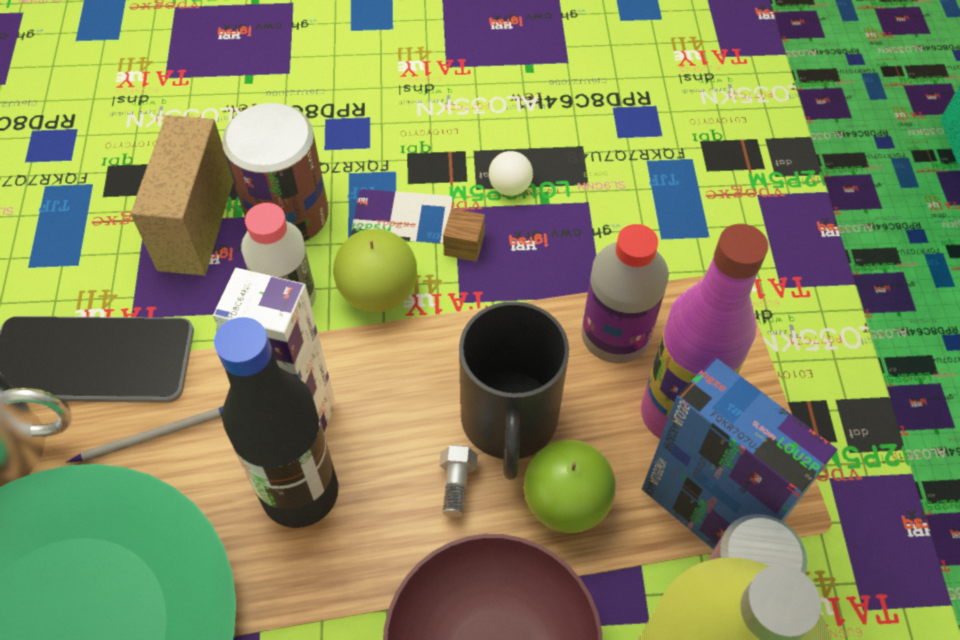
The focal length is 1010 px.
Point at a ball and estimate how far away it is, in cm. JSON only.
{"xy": [510, 173], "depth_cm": 89.6}
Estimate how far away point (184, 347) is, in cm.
83.1
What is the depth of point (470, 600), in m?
0.728
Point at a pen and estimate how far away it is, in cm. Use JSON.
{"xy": [147, 435], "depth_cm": 79.1}
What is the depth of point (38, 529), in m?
0.750
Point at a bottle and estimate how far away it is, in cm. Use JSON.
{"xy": [707, 322], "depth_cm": 66.3}
